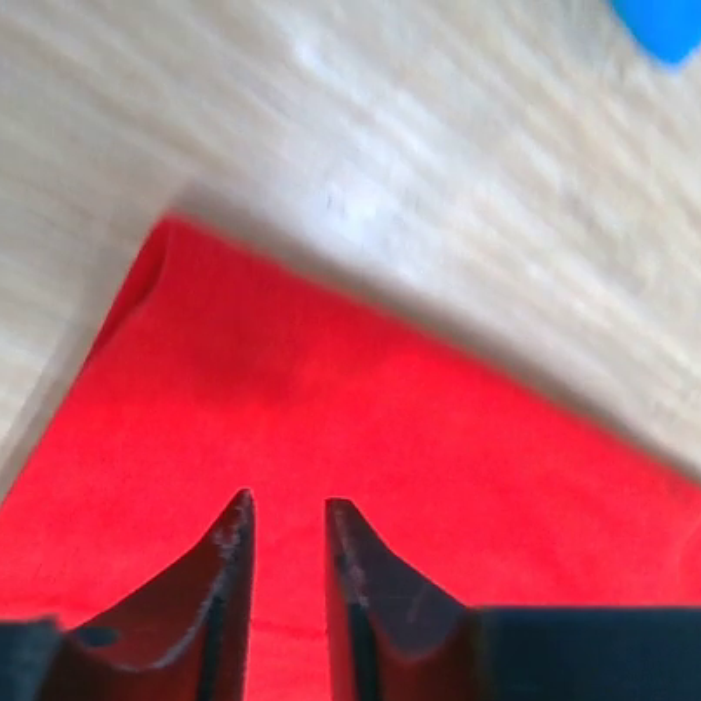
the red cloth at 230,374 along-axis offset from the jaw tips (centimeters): 3.2
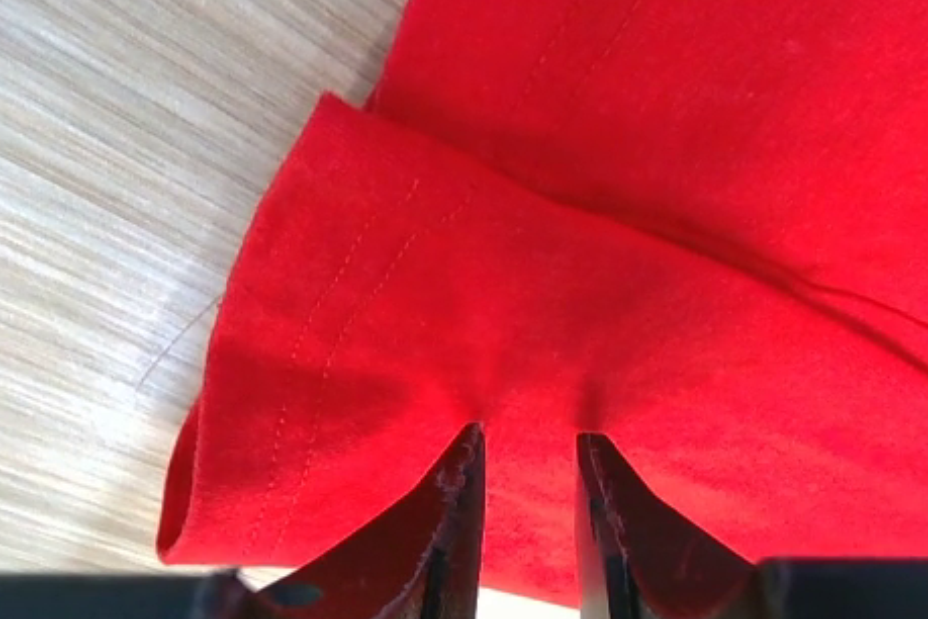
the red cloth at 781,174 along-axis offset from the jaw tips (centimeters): 0.8
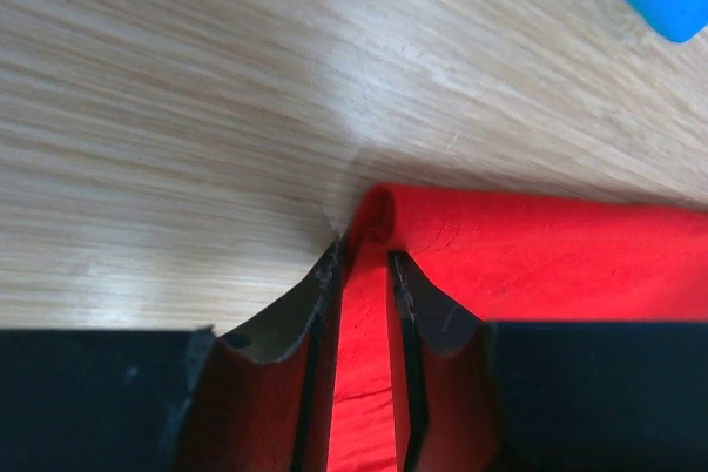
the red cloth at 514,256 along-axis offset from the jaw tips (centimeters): 1.6
